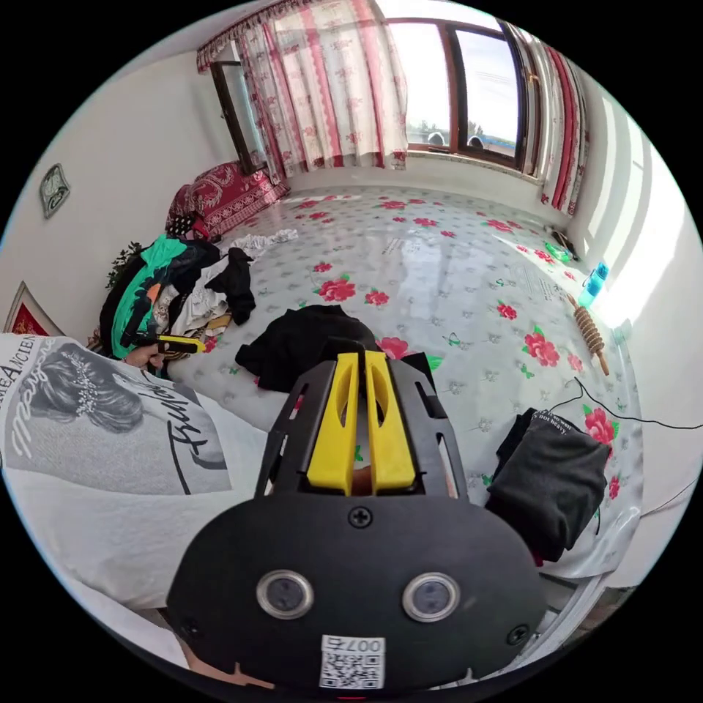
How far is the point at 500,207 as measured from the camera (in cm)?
113.6

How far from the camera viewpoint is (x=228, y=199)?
4.405 ft

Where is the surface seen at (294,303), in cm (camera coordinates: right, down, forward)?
(-21.0, -20.9, 75.1)

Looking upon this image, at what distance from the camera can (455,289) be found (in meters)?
0.699

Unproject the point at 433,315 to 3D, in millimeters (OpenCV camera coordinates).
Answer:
(280, -143, 642)

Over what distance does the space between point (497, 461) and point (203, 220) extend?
7.643 feet

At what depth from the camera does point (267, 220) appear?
55.69 inches

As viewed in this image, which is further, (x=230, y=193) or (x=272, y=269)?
(x=230, y=193)

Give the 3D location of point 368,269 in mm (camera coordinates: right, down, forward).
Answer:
(80, -376, 818)

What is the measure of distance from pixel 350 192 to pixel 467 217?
1.059 m

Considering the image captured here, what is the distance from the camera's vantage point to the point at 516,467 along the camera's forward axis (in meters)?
0.276

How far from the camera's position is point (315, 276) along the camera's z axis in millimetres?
832

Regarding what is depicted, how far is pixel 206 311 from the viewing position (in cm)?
73.0

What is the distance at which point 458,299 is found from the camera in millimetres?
672

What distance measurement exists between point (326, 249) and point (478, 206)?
1.370 m

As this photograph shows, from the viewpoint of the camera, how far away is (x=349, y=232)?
1044 mm

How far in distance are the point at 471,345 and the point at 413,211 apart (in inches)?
44.85

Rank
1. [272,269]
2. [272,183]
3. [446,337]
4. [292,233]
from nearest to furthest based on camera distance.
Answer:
[446,337] → [272,269] → [292,233] → [272,183]

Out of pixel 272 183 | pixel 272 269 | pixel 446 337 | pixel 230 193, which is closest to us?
pixel 446 337

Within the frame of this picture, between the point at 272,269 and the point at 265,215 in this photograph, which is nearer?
the point at 272,269

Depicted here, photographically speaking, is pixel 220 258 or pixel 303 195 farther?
pixel 303 195

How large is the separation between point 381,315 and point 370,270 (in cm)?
27.0

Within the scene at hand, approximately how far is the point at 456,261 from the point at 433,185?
1.136 meters
